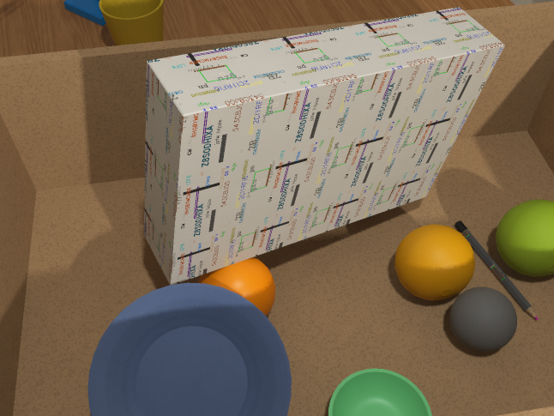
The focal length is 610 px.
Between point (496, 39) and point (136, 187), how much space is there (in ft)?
1.30

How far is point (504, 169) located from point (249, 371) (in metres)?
0.38

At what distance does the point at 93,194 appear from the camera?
0.67 m

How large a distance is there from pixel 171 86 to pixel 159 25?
17.18 inches

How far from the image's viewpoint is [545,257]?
0.55 m

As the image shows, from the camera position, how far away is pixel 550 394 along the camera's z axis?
52.4cm

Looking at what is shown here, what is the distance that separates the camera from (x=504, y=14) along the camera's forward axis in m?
0.60

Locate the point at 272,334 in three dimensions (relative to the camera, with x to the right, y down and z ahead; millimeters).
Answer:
(-4, 103, 496)

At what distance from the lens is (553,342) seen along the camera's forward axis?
21.87 inches

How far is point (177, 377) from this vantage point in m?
0.50

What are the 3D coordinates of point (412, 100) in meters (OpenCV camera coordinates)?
(0.108, -0.085, 0.484)

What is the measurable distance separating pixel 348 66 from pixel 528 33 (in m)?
0.29

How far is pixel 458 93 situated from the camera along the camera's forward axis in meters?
0.51

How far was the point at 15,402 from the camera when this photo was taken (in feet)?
1.70

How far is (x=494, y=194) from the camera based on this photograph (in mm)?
669

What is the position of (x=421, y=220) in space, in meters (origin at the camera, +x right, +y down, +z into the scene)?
(0.153, 0.013, 0.646)
